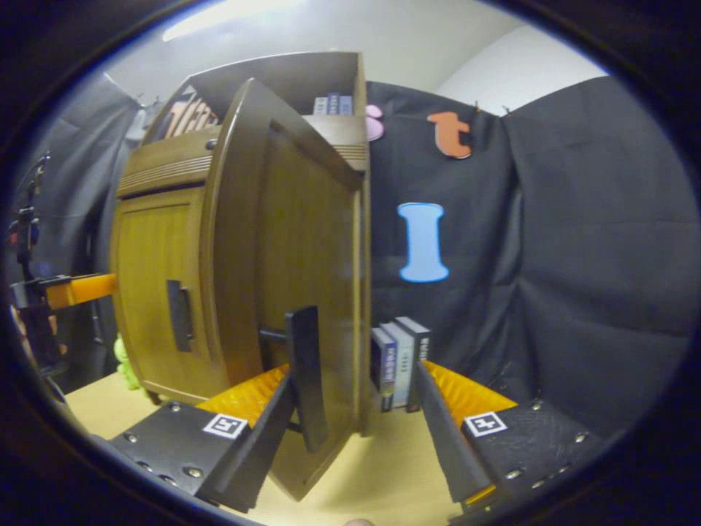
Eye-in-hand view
Give the depth of the books at column 401, row 359 relative to the camera. (Unit: mm) Return JSON. -> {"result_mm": 483}
Depth to the surface at column 213, row 172, please. (Unit: mm) Return JSON. -> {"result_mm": 120}
Let me know the depth of the surface at column 281, row 229. (Unit: mm) Return JSON. -> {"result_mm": 186}
Estimate how far the surface at column 281, row 229 lies from the books at column 401, row 359 in the physical scene. (Unit: mm) Return JSON. -> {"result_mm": 444}
The surface at column 469, row 361 and the surface at column 237, row 147: which of them is farther from the lens? Return JSON. -> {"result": "surface at column 469, row 361"}
